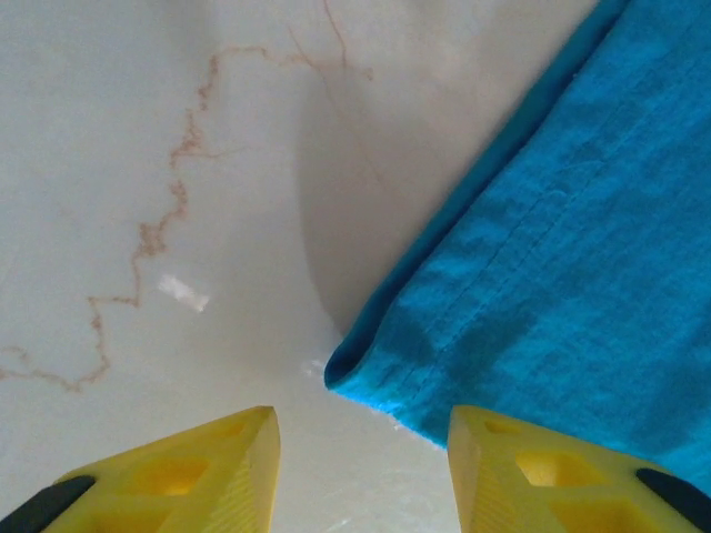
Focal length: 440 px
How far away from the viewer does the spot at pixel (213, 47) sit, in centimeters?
8.3

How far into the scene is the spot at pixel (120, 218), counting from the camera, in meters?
0.093

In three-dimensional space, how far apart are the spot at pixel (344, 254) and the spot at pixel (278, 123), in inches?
1.2

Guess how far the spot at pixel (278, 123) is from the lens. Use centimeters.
8.8

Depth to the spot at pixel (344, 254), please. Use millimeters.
98

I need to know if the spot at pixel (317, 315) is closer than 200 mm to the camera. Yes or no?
Yes

